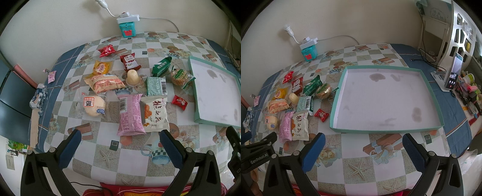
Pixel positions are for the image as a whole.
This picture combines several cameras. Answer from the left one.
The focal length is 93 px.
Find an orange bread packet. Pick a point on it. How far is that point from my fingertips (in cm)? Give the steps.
Where the fingertips would meet: pixel (120, 127), depth ≈ 13.1 cm
Orange bread packet: pixel (105, 83), depth ≈ 23.4 cm
Forward = object depth − fingertip depth = 23.4 − 13.1 = 10.3 cm
Right of the fingertips ≈ -3.7 cm
Down from the fingertips ≈ -8.8 cm
Total distance = √(forward² + right² + down²) = √(10.3² + (-3.7)² + (-8.8)²) = 14.0 cm
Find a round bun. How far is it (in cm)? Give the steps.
Pixel: (95, 105)
Opposite edges: (93, 95), (94, 116)
Size in the image = √((94 − 93)² + (116 − 95)²) = 21 px
True size ≈ 5.1 cm
Depth = focal length × true size ÷ size in the image = 93 × 5.1 ÷ 21 = 22.6 cm
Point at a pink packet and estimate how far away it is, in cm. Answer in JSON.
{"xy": [130, 114], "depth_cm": 19.0}
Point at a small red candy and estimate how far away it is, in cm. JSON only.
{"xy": [179, 102], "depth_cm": 19.3}
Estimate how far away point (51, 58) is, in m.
0.62
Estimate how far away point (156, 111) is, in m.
0.19
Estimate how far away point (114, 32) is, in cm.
44.0
